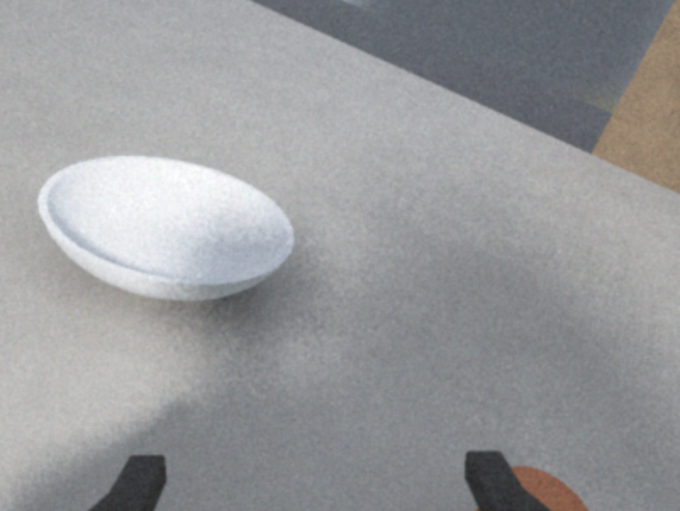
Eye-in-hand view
Question: how far away is the bowl at (165, 226) from the spot at pixel (409, 114)
Measure in inches.
Answer: About 13.6 inches.

Question: What's the depth of the bowl at (165, 226) in this frame, in inches?
Answer: About 11.4 inches.

Question: Say which is nearer to the lens: the spot at pixel (409, 114) or the spot at pixel (453, 457).
Answer: The spot at pixel (453, 457).

Question: Calculate the distance from the spot at pixel (457, 437) to the spot at pixel (372, 398). Measure in inches.
Answer: About 1.4 inches.

